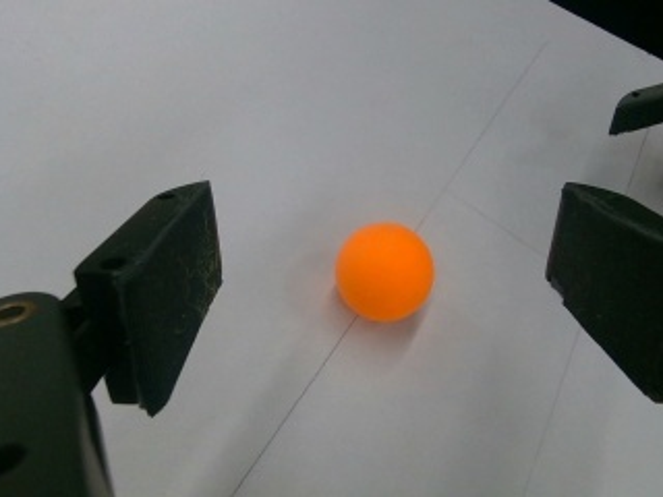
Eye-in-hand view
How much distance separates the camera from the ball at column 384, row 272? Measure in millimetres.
167
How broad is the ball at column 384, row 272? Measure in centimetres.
3.9
